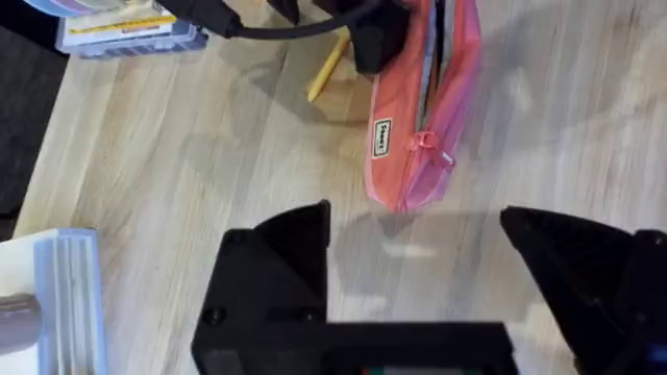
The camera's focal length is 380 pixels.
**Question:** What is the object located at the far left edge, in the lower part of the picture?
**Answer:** It is a white tray-like object with raised ridges along its side.

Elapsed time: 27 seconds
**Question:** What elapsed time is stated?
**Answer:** 27 seconds

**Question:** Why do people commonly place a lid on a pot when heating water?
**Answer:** A lid retains heat and steam, so the water boils sooner.

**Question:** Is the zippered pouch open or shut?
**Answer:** Open

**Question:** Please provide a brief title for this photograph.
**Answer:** Robot Gripper Above a Wooden Tabletop

**Question:** Could you tell me how far apart point x=517, y=145 and the bag @ x=423, y=104 really are? Roughly is fine. Say it as you would aloud.
**Answer:** One hundred nineteen millimetres

